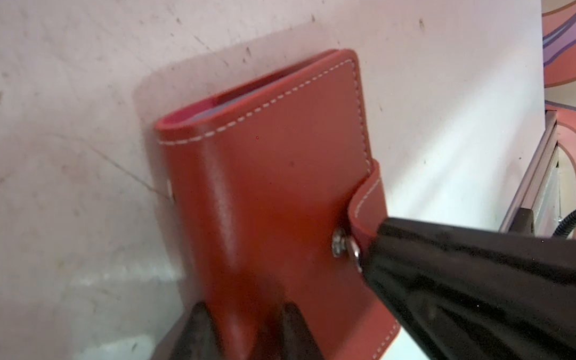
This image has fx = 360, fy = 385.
| the spot at pixel x=432, y=272 / the metal stud at x=338, y=247 distance | 3 cm. |
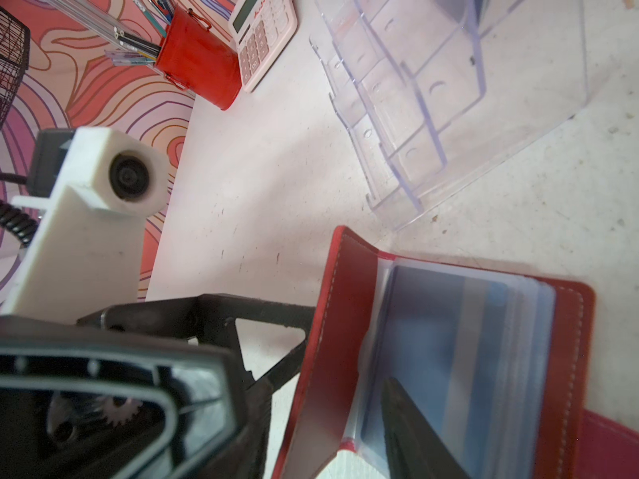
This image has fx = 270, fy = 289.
| the spot at pixel x=520, y=448 / the spot at pixel x=490, y=42 distance | 19 cm. |
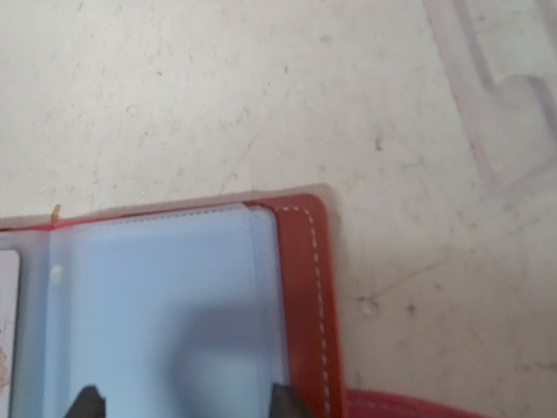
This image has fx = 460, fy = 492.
| the spot at pixel x=80, y=200 / the spot at pixel x=263, y=206 distance | 6 cm. |
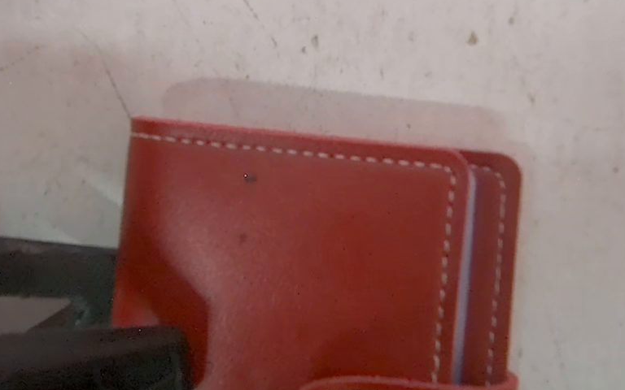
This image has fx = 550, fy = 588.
| the spot at pixel x=480, y=288 / the spot at pixel x=618, y=305 distance | 3 cm. |
